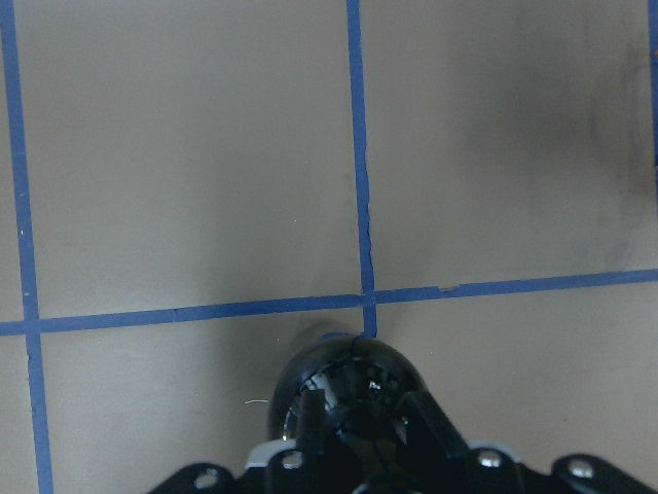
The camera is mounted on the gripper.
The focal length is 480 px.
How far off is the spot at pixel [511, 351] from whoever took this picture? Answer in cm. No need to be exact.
37 cm
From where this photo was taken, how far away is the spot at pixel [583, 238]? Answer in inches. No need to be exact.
15 in
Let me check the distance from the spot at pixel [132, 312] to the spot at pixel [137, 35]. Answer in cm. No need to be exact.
20 cm
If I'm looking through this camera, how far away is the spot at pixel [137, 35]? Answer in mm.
339 mm
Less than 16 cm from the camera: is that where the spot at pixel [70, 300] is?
no
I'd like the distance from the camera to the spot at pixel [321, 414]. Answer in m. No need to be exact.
0.14 m
